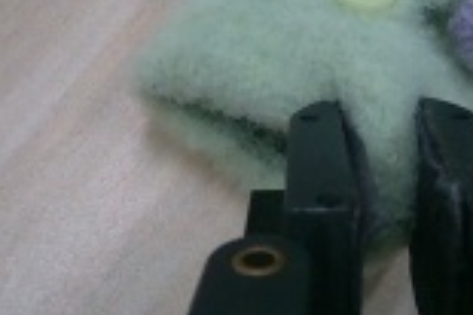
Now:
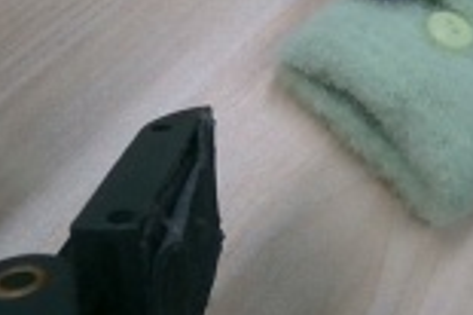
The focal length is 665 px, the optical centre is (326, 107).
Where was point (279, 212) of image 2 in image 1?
[148, 282]
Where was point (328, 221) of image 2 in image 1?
hidden
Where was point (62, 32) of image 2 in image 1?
out of view
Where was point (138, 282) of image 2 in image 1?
on the gripper
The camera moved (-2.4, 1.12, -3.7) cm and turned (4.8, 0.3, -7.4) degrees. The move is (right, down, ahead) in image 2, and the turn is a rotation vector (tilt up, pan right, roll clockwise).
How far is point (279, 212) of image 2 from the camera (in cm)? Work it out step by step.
Same point in image 1: (148, 282)
Lens distortion: small
With the camera's turn undone = (148, 282) rotated by (-4.8, -0.3, 7.4) degrees = (115, 318)
Disparity in x = 115 - 279 = -164 px
Pixels from centre = 115 - 326 = -211 px
Depth = (focal length * move right - pixels from centre * move ahead) / disparity = (665 * (-2.4) - (-211) * (-3.7)) / (-164) = (-1596 - 780.7) / (-164) = -2376.7 / (-164) = 14.5 cm
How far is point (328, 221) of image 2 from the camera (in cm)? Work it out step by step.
Same point in image 1: hidden, so can't triangulate
Depth: about 14.5 cm
